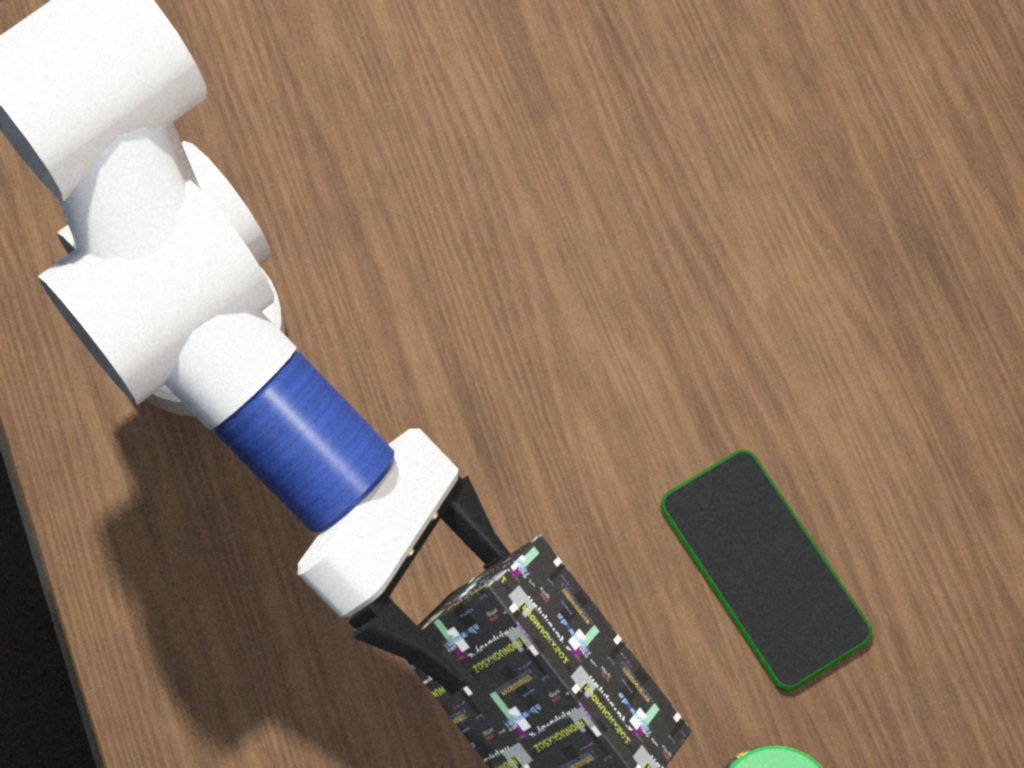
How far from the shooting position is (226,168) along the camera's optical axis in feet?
4.47

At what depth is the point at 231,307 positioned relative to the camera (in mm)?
1049

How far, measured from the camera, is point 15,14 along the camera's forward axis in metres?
1.40

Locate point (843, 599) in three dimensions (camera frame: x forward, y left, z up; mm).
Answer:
(1264, -201, -131)

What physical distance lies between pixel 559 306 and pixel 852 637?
27.9cm

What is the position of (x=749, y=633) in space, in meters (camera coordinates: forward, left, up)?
(1.257, -0.143, -0.151)

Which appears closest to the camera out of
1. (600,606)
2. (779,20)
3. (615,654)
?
(615,654)

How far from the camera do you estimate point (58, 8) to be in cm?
100.5

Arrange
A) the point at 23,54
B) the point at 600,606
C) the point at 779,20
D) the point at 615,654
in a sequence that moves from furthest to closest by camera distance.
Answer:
the point at 779,20 > the point at 600,606 > the point at 615,654 > the point at 23,54

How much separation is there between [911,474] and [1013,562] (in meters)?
0.08

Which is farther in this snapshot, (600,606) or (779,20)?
(779,20)

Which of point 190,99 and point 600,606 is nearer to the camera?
point 190,99

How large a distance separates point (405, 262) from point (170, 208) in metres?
0.33

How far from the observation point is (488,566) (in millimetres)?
1143

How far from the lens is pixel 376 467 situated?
106.9 cm

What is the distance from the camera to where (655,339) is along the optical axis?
1.33m

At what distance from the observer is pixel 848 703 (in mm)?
1251

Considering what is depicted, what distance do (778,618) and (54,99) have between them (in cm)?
54.2

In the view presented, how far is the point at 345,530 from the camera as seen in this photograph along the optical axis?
104.9 cm

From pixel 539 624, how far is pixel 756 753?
0.473 ft

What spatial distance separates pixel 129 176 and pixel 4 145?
0.38 meters

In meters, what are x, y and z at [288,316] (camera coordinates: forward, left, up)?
(1.330, 0.143, 0.043)
